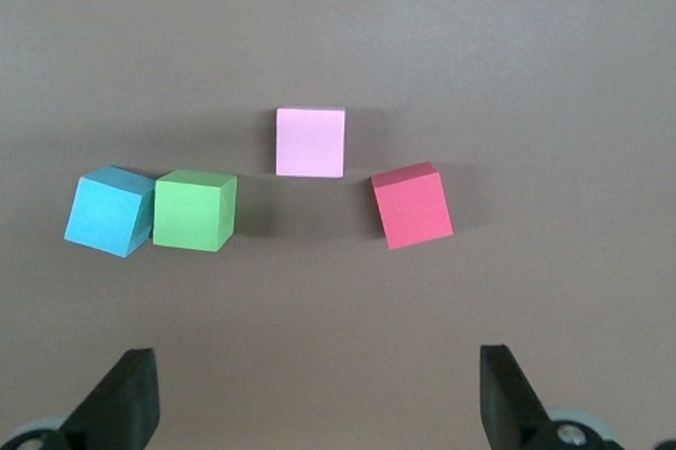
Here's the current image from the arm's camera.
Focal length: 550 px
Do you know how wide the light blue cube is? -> The light blue cube: about 2.8 inches.
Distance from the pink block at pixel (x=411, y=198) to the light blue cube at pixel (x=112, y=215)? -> Roughly 10.6 inches.
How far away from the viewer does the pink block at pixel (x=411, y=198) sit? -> Its depth is about 19.3 inches.
